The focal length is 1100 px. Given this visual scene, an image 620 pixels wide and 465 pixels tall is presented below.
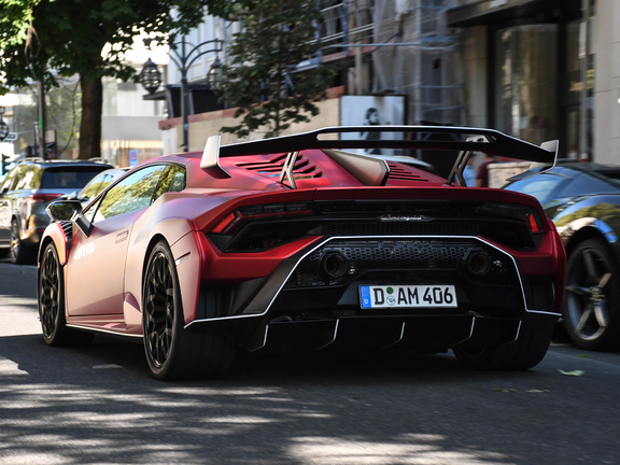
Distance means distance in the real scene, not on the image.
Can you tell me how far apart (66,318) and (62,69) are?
2084 cm

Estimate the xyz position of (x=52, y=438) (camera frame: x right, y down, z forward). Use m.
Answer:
(-1.02, 0.82, 4.35)

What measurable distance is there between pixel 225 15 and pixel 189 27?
4.09ft

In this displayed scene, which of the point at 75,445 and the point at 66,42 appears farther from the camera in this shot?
the point at 66,42

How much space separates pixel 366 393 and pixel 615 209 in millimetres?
3004

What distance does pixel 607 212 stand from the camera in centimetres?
754

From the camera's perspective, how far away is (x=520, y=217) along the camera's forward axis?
5.65 metres

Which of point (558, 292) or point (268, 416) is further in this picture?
point (558, 292)

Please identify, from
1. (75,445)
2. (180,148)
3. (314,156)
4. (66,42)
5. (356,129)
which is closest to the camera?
(75,445)

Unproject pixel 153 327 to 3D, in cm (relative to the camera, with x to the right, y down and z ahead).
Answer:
(-82, 50, 574)

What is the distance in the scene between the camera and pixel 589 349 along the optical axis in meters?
7.59

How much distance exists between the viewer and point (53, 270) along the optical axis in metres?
7.56

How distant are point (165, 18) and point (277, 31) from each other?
7.49 m

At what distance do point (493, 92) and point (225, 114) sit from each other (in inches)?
407

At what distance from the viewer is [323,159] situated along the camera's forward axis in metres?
6.14

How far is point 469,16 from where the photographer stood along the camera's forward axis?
2097cm

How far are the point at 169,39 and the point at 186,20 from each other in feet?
2.15

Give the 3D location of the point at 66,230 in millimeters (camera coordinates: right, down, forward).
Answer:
(-1657, -11, 7447)

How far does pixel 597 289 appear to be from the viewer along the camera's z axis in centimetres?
754

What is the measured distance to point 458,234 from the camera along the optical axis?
5.44m

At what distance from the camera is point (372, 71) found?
2608 cm

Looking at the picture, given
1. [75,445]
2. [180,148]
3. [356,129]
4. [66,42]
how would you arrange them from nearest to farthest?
[75,445] → [356,129] → [66,42] → [180,148]
